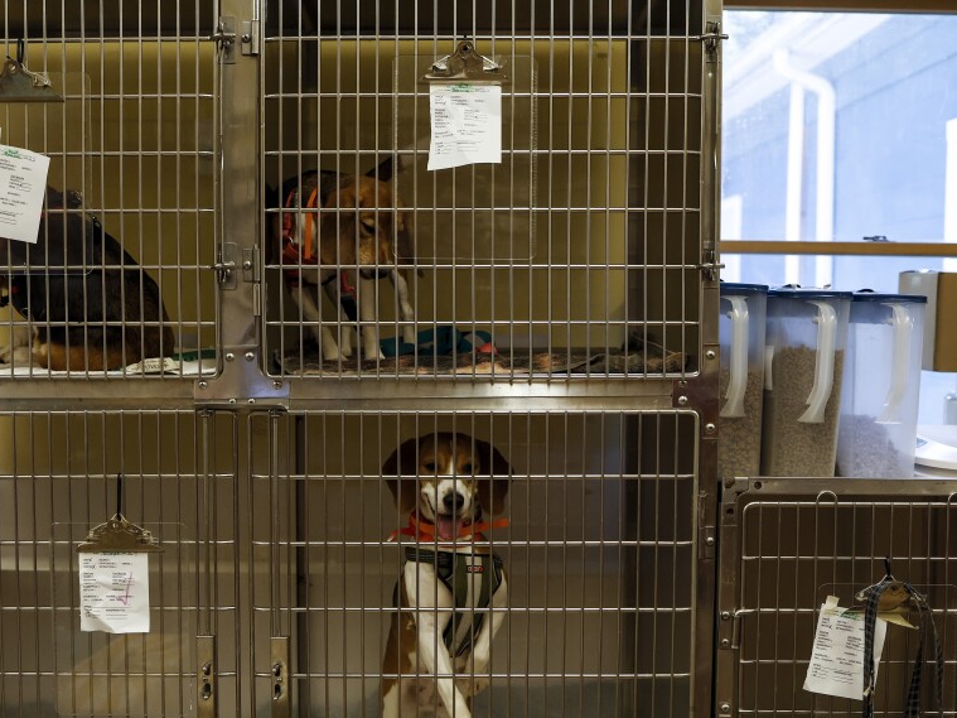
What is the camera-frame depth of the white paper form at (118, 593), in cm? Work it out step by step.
Edges: (114, 553), (114, 634)
True size parallel to the image plane ≈ 11.7 cm
Size in pixels = 634 - 553 = 81 px
Focal length ≈ 1050 px
Distance from the camera = focal length * true size / size in pixels = 1050 * 11.7 / 81 = 151.7 cm
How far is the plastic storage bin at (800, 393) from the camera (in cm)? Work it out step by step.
Edges: (810, 289), (803, 476)
True size parallel to the image plane ≈ 28.4 cm
Size in pixels = sqrt((810 - 803)^2 + (476 - 289)^2) = 187 px
Distance from the camera = focal length * true size / size in pixels = 1050 * 28.4 / 187 = 159.5 cm
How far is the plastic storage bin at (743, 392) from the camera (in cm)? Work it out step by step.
Edges: (744, 283), (738, 476)
True size parallel to the image plane ≈ 29.1 cm
Size in pixels = sqrt((744 - 738)^2 + (476 - 283)^2) = 193 px
Distance from the camera = focal length * true size / size in pixels = 1050 * 29.1 / 193 = 158.3 cm
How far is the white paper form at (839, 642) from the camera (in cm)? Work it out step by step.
Edges: (835, 596), (815, 693)
True size parallel to the image plane ≈ 14.3 cm
Size in pixels = sqrt((835 - 815)^2 + (693 - 596)^2) = 99 px
Distance from the camera = focal length * true size / size in pixels = 1050 * 14.3 / 99 = 151.7 cm
